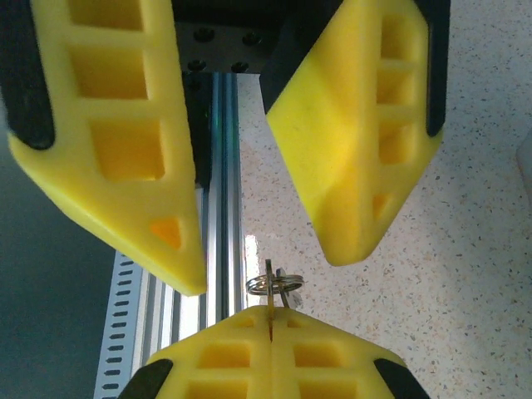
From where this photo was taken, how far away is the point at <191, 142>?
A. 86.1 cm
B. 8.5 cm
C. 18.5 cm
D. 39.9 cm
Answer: D.
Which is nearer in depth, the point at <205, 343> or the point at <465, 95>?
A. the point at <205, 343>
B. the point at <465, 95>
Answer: A.
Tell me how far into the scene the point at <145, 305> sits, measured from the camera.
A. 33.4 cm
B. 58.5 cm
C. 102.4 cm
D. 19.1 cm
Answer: A.
